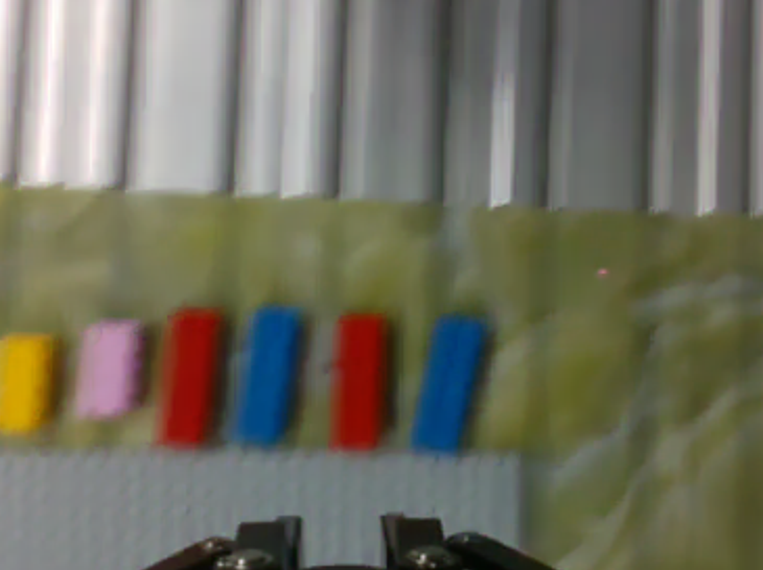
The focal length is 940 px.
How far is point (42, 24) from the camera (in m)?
0.329
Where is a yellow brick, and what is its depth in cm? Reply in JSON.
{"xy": [24, 351], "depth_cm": 31.7}
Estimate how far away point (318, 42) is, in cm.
33.3
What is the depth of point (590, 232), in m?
0.334
